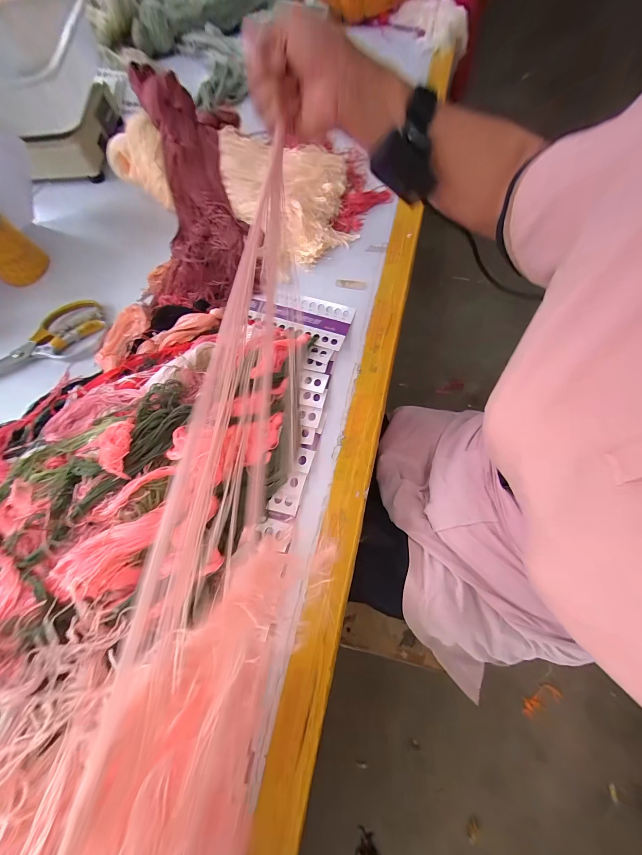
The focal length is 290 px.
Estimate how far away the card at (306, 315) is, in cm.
43.2
